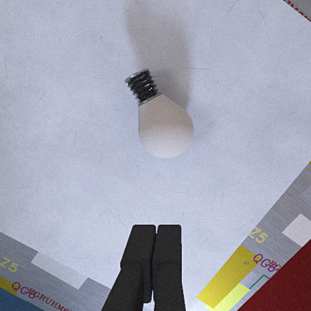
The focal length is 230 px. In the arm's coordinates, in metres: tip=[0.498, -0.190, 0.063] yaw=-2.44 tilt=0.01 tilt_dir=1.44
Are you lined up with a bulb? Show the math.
Bulb: at (159, 118)
Going straight down, the gripper lands at: (171, 150)
Offset right in the picture ≈ -0.008 m
Offset up in the picture ≈ 0.041 m
Picture right, in the arm's axes = (cos(yaw), sin(yaw)) = (cos(-2.44), sin(-2.44)) = (-0.764, -0.645)
Picture up, in the arm's axes = (-sin(yaw), cos(yaw)) = (0.645, -0.764)
Move = offset right * picture right + offset up * picture up = -0.008 * (-0.764, -0.645) + 0.041 * (0.645, -0.764) = (0.033, -0.026) m
Goal = tip + move = (0.498, -0.190) + (0.033, -0.026) = (0.531, -0.216) m
Length of the move = sqrt(0.033^2 + (-0.026)^2) = 0.042 m
Lined up (within 0.02 m)? 0.042 >= 0.02, so no
